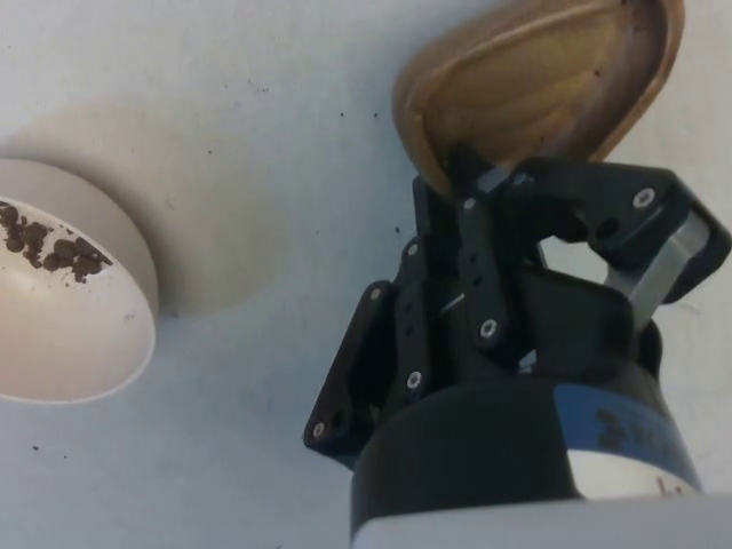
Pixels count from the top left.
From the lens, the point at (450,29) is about 25 centimetres away.
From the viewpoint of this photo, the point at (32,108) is 29 centimetres away.
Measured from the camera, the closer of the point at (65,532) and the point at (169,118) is the point at (169,118).
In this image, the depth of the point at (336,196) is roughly 31 centimetres.
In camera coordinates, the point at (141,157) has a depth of 30 centimetres.
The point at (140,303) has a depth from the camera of 28 centimetres.
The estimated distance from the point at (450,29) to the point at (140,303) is 16 centimetres.
